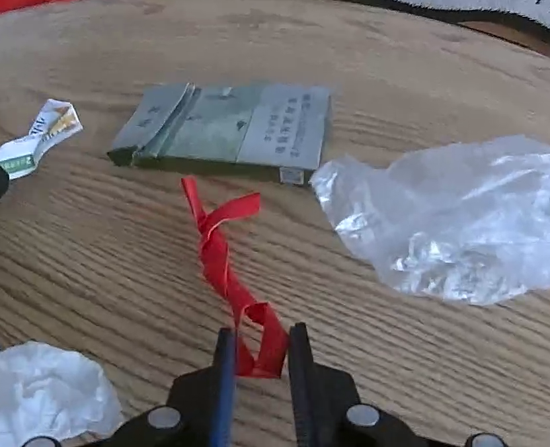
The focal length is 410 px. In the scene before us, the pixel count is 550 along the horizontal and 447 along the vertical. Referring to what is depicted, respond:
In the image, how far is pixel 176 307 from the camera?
0.474 ft

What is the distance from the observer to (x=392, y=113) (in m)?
0.205

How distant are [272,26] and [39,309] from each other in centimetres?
24.3

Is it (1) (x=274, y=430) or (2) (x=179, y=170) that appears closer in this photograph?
(1) (x=274, y=430)

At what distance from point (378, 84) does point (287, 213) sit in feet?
0.362

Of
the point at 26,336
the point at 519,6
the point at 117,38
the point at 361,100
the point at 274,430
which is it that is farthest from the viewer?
the point at 519,6

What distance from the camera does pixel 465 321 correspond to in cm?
13.4

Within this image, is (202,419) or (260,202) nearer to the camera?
(202,419)

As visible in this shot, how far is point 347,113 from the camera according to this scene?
0.207 meters

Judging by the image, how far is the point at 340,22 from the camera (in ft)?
0.904

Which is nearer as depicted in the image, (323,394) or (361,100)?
(323,394)

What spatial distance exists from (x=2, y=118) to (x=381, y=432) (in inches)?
11.84

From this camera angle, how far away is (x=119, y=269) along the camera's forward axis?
0.156m

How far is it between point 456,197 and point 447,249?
0.052 ft

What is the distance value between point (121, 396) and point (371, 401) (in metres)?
0.085

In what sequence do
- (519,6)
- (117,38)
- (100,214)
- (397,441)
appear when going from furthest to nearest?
(519,6), (117,38), (100,214), (397,441)

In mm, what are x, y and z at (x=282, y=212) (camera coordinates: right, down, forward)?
(3, -5, 168)

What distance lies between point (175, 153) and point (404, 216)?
0.108m

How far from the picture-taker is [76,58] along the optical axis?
0.278 metres

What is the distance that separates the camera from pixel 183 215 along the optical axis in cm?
17.1

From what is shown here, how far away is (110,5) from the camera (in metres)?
0.348

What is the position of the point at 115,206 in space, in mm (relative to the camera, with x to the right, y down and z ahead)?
(-74, -8, 177)

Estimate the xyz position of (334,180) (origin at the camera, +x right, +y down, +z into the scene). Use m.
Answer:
(0.018, -0.013, 0.119)
